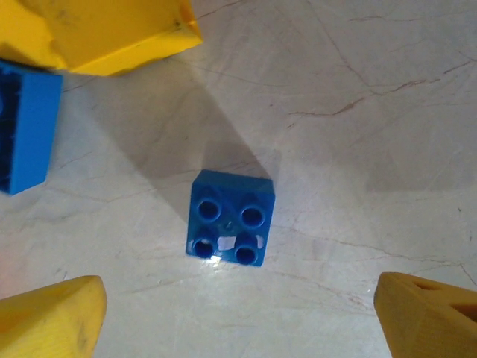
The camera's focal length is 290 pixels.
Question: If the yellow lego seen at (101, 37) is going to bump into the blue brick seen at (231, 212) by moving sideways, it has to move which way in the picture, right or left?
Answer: Right

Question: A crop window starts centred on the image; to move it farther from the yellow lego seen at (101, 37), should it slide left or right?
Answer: Right

